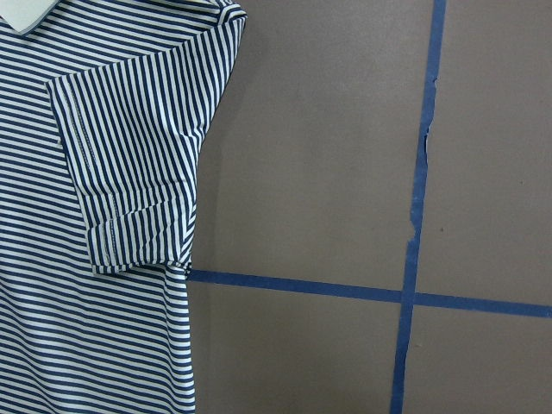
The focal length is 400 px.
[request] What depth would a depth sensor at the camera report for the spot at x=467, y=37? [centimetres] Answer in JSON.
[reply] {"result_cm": 32.3}
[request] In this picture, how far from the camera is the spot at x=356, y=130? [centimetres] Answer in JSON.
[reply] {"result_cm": 32.4}
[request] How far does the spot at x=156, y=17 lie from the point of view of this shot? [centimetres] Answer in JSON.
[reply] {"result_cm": 32.5}
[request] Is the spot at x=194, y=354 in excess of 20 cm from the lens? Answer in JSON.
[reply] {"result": true}
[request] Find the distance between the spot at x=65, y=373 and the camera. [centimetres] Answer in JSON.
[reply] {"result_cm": 31.8}
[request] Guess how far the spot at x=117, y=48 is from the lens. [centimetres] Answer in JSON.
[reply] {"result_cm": 32.6}
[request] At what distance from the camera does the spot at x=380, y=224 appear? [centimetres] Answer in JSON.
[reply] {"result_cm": 32.3}
